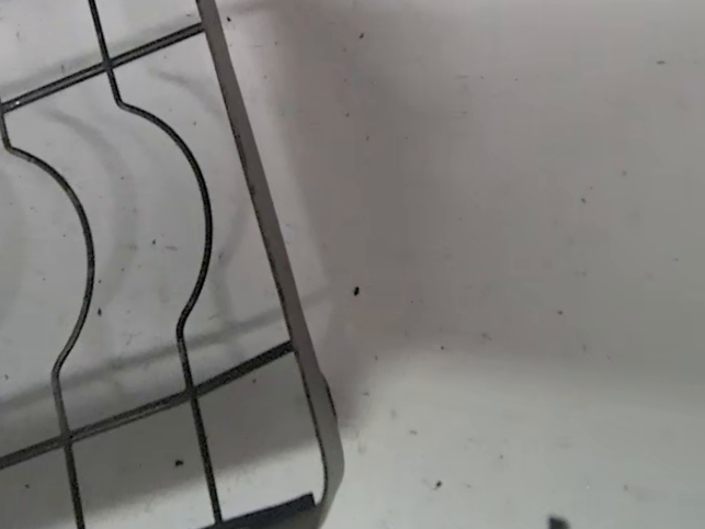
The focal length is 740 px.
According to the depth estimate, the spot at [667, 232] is 21.8 cm from the camera.
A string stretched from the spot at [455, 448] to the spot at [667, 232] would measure 8.2 cm.
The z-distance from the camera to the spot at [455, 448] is 21.5 cm.
